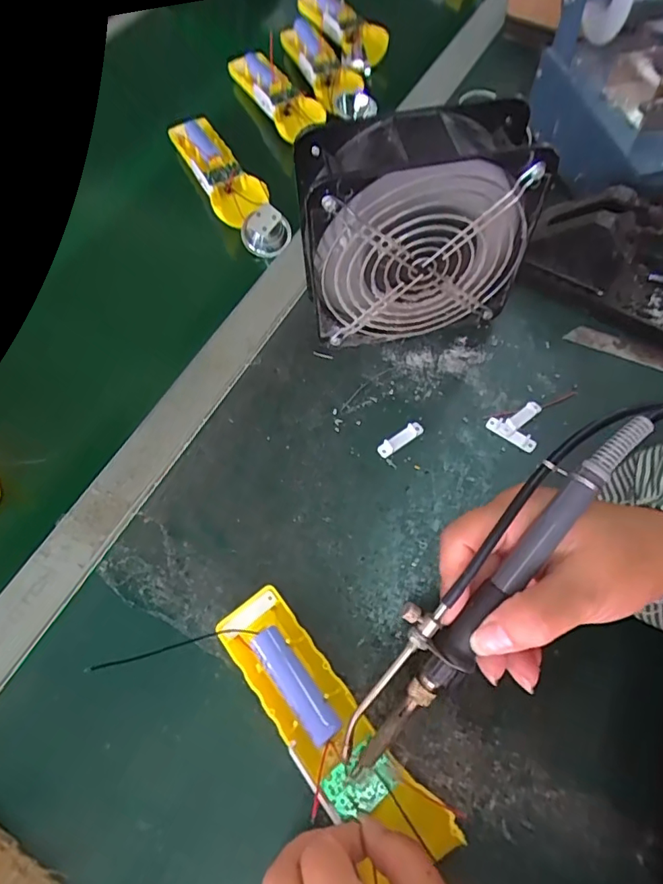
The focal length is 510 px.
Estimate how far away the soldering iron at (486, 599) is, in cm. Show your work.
Opposite edges: (630, 408), (351, 774)
Actual span parallel to the image plane ≈ 20.6 cm
Span in the image = √((630 - 351)² + (774 - 408)²) = 460 px
Distance from the camera = focal length × actual span / span in the image = 510 × 20.6 / 460 = 22.8 cm
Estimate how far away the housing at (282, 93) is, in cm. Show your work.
Opposite edges: (245, 53), (308, 128)
Actual span parallel to the image plane ≈ 10.6 cm
Span in the image = √((308 - 245)² + (128 - 53)²) = 98 px
Distance from the camera = focal length × actual span / span in the image = 510 × 10.6 / 98 = 55.2 cm
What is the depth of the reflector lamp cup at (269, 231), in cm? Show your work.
Opposite edges: (281, 212), (247, 251)
Actual span parallel to the image plane ≈ 4.6 cm
Span in the image = √((281 - 247)² + (251 - 212)²) = 52 px
Distance from the camera = focal length × actual span / span in the image = 510 × 4.6 / 52 = 45.1 cm
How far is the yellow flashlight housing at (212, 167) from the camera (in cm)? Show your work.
Opposite edges: (173, 125), (252, 212)
Actual span parallel to the image plane ≈ 11.5 cm
Span in the image = √((252 - 173)² + (212 - 125)²) = 118 px
Distance from the camera = focal length × actual span / span in the image = 510 × 11.5 / 118 = 49.7 cm
